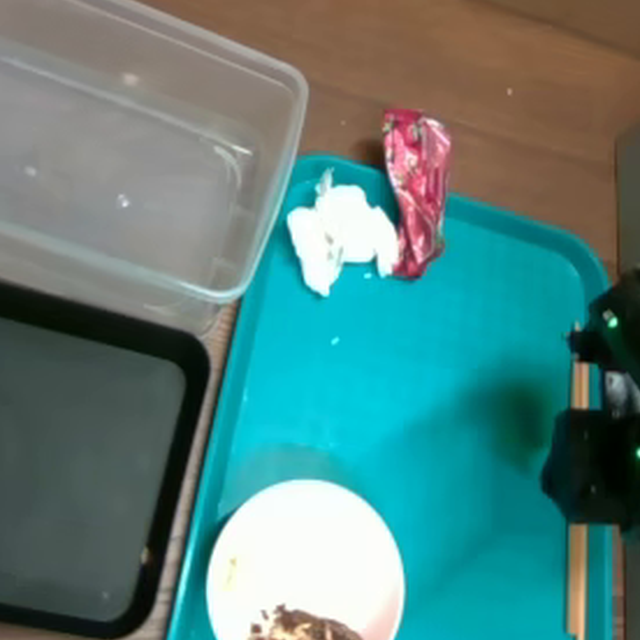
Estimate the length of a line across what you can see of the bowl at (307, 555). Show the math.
Actual size ~ 12.2 cm
Edge pixels: (207, 582), (404, 582)
Apparent size = 404 - 207 = 197 px
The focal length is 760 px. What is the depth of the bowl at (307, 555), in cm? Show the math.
Depth = focal length * actual size / apparent size = 760 * 12.2 / 197 = 47.1 cm
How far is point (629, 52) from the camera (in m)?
0.798
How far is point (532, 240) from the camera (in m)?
0.651
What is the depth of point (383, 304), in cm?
58.5
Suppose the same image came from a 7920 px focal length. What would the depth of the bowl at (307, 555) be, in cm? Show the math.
Depth = focal length * actual size / apparent size = 7920 * 12.2 / 197 = 490.5 cm
